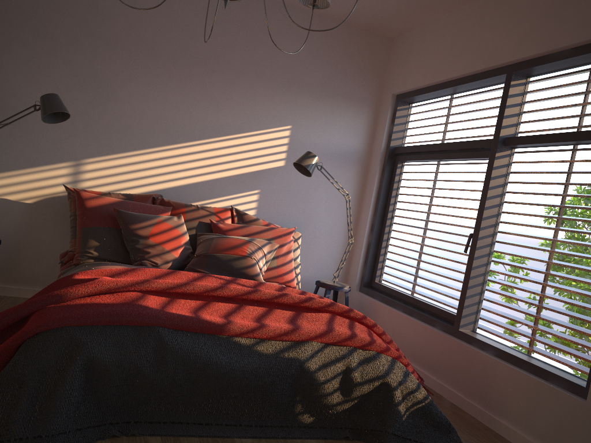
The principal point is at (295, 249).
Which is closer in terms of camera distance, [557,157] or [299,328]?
[299,328]

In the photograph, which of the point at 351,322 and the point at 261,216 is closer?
the point at 351,322

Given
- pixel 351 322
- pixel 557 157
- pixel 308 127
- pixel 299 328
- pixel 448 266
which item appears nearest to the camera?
pixel 299 328

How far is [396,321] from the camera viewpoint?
4302 mm

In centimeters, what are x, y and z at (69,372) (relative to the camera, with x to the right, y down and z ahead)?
(-94, 52, 214)

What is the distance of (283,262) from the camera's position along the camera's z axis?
413cm

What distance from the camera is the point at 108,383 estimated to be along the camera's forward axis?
222cm

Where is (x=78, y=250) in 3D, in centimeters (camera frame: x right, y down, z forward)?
(-154, 1, 362)

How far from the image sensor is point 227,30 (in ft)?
14.7

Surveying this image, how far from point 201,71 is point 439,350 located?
304cm

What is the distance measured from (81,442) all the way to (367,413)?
1.39 m

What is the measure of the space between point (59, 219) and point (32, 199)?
0.84 feet

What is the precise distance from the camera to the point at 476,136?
3936 mm

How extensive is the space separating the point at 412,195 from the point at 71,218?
2896 millimetres

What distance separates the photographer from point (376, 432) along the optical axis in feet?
8.55

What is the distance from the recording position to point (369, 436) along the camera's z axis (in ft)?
8.67

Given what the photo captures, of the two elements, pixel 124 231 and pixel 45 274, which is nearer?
pixel 124 231

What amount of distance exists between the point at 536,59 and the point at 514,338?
5.95 feet

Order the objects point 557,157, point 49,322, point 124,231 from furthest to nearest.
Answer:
point 124,231
point 557,157
point 49,322

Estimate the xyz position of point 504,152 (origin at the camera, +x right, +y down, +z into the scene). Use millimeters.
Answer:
(1456, -676, 3557)

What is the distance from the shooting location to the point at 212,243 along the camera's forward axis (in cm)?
384

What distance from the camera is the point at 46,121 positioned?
361 cm

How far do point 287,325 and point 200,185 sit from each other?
226 cm
